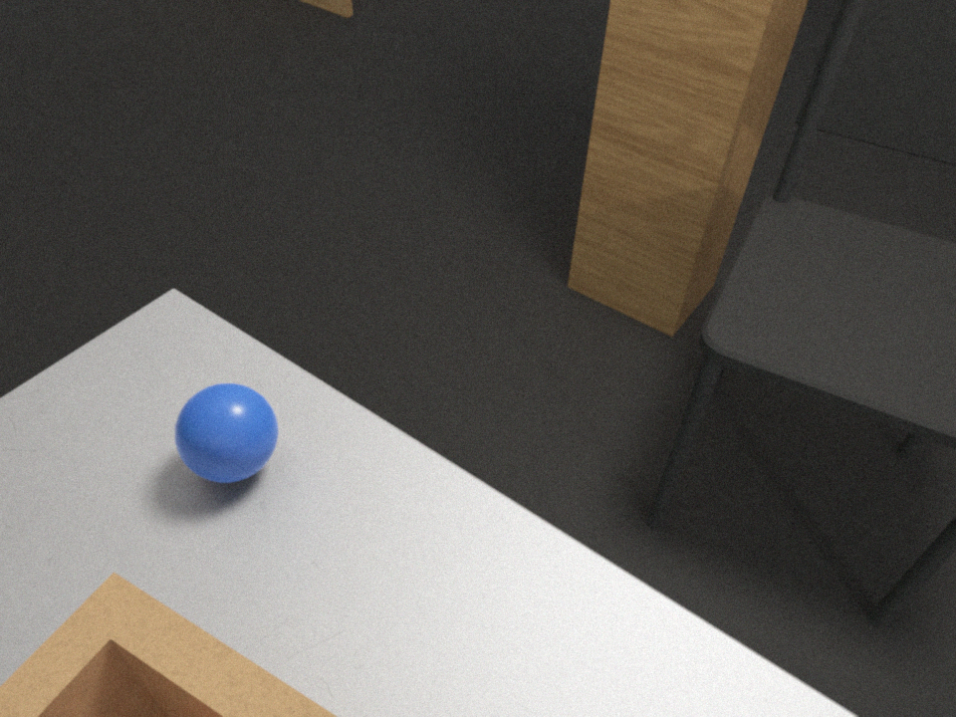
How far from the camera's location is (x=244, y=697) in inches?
7.28

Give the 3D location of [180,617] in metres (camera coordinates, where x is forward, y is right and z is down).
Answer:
(0.198, -0.077, 0.067)

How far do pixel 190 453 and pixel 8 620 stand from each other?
0.084 m

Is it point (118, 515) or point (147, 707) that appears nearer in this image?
point (147, 707)

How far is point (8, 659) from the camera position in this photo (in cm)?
26.4

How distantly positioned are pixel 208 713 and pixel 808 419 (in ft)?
5.036

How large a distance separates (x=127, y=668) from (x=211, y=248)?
177.8 centimetres

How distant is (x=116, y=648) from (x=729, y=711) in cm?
19.4

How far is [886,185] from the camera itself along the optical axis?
2.139 m

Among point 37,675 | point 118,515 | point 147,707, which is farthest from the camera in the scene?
point 118,515

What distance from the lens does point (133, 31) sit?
8.771ft

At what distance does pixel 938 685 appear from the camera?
1.178 meters

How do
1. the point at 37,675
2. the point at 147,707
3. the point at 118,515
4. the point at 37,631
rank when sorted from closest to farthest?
the point at 37,675, the point at 147,707, the point at 37,631, the point at 118,515

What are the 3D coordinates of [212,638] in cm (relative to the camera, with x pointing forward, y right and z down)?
(19.5, -6.7, 7.1)

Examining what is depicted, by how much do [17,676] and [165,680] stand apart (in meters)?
0.035

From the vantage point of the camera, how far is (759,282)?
43.94 inches

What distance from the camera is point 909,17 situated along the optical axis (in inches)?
40.15

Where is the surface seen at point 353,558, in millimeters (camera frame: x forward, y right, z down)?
(294, -48, 77)

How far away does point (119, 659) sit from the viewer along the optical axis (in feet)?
0.659

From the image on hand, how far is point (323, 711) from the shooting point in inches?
7.21

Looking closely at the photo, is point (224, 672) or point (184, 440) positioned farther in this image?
point (184, 440)

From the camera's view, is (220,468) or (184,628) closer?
(184,628)

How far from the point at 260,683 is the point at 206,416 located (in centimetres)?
12.8
